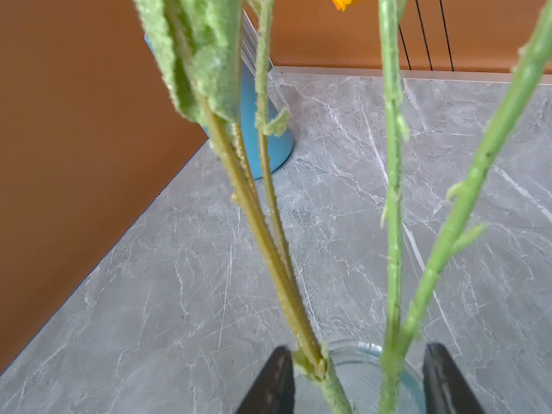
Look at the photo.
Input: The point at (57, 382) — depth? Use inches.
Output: 20.3 inches
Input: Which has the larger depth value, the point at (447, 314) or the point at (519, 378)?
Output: the point at (447, 314)
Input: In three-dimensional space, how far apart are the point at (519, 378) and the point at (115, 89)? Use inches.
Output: 25.0 inches
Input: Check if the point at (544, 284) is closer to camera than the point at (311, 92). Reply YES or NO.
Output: YES
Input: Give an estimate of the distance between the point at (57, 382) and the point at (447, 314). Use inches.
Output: 17.2 inches
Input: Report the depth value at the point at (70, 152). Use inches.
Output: 24.5 inches
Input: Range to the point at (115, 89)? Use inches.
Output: 25.1 inches
